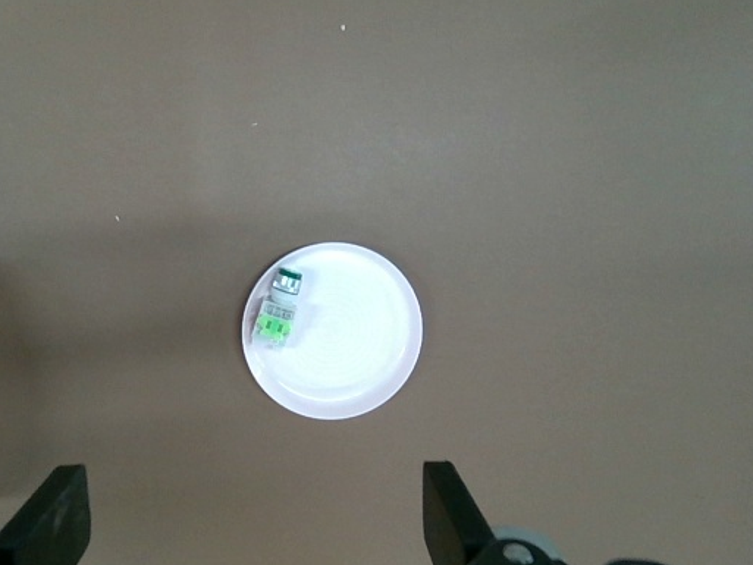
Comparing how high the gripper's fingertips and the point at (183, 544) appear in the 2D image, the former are higher.
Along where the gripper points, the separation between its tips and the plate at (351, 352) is 42.9 cm.
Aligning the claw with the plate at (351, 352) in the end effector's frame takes 7.6 cm right and 8.2 cm down.
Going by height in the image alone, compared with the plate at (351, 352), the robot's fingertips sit lower.
